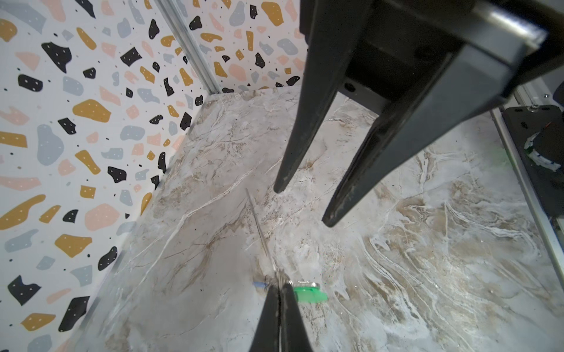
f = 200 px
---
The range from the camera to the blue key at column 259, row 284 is 12.9 in.
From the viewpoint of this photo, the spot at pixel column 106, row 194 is 17.0 in away.
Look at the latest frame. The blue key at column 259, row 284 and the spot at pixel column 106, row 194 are 15.3 in apart.
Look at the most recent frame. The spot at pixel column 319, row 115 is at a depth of 3.3 in.
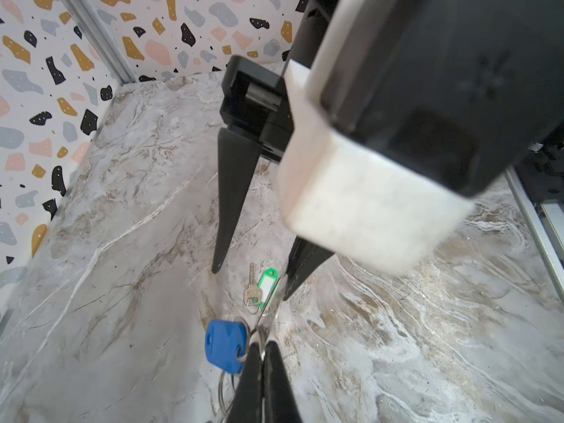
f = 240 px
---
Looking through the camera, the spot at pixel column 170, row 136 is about 18.0 in away.
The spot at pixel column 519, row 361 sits 9.7 in from the camera.
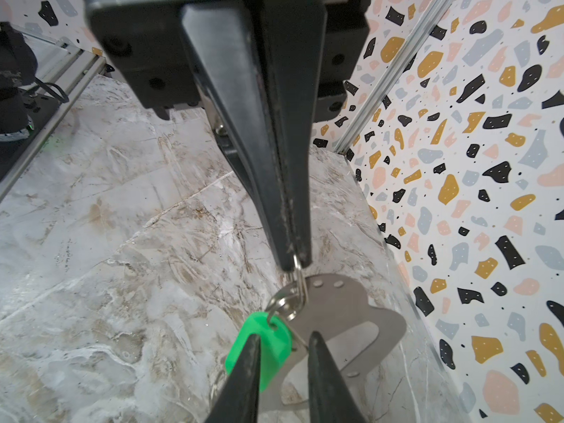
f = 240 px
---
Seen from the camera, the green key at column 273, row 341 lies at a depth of 3.7 in.
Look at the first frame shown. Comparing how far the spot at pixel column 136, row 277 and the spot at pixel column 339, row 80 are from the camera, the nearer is the spot at pixel column 339, row 80.
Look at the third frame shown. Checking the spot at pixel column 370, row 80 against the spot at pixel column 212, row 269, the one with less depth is the spot at pixel column 212, row 269.
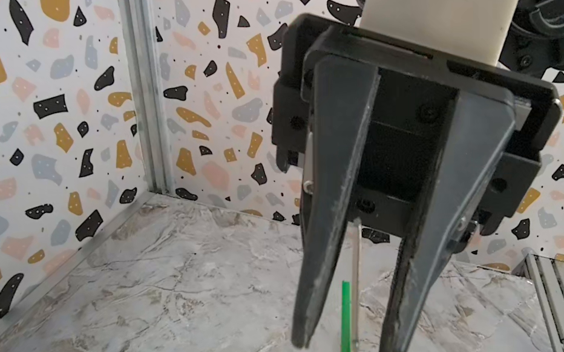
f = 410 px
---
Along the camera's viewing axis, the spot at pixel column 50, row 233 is 25.7 in out.
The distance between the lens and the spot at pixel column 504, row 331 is 21.2 in.
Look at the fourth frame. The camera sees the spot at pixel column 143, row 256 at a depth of 26.4 in.
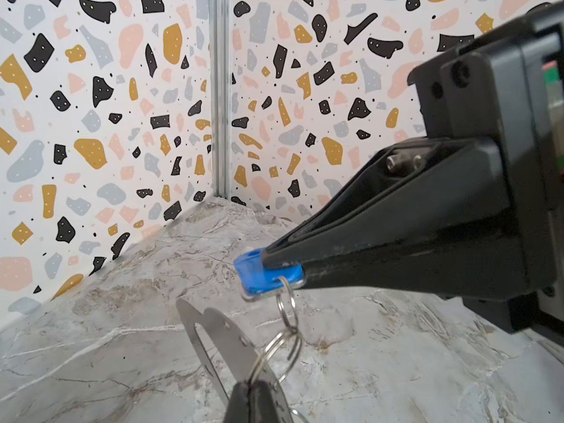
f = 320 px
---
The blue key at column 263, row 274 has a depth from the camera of 4.5 in.
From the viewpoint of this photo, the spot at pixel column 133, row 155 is 22.5 in away.
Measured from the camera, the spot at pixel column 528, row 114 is 3.8 in away.
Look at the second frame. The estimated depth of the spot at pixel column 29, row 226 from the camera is 15.0 in.
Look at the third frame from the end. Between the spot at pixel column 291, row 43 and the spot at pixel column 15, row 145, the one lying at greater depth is the spot at pixel column 15, row 145.
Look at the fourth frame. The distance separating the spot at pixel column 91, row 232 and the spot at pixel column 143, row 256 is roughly 4.7 in.
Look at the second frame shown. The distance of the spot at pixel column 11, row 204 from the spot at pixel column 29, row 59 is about 9.8 in.
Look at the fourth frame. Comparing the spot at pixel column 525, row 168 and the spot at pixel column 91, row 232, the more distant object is the spot at pixel column 91, row 232.
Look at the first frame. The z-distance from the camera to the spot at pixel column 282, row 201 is 15.5 in.
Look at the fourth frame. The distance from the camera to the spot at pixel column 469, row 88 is 4.8 in.
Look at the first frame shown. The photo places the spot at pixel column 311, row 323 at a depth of 11.2 in.
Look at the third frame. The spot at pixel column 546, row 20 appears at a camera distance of 16.5 in.
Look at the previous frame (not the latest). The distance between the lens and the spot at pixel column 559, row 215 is 24.9 in.
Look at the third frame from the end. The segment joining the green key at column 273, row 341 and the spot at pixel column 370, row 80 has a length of 31.8 in.
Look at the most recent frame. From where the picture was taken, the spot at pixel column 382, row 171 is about 5.7 in away.
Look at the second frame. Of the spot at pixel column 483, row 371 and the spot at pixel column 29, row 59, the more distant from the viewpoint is the spot at pixel column 29, row 59.
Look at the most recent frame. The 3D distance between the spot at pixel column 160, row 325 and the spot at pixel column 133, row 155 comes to 11.9 in.
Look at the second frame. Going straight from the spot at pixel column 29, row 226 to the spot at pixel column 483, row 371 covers 26.6 in.
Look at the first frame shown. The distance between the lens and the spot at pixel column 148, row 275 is 15.4 in.
